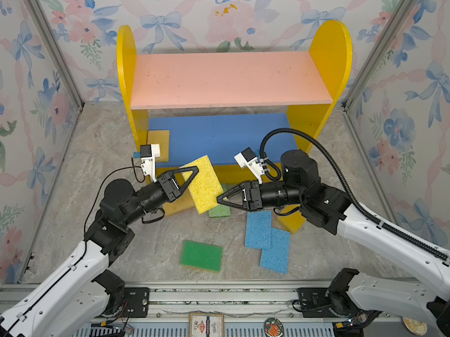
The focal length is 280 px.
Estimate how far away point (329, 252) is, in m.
0.844
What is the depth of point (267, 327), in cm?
71.7
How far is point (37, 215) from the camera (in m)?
0.957
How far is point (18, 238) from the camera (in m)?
0.856
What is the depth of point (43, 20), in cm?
94.4
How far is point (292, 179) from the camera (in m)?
0.581
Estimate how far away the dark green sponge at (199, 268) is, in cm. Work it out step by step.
Edges: (180, 263), (218, 272)
True size ≈ 11.3 cm
Size in the image = √((218 − 180)² + (272 − 263)²) = 39 px
Depth = focal length × true size / size in the image = 280 × 11.3 / 39 = 81.1 cm
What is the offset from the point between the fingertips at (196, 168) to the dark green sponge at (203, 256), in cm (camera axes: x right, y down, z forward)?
2.2, 27.2, 13.4
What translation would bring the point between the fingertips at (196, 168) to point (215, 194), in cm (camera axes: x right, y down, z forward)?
4.6, 5.7, -2.0
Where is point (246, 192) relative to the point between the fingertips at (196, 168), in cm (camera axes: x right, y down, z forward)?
11.1, 4.2, -6.9
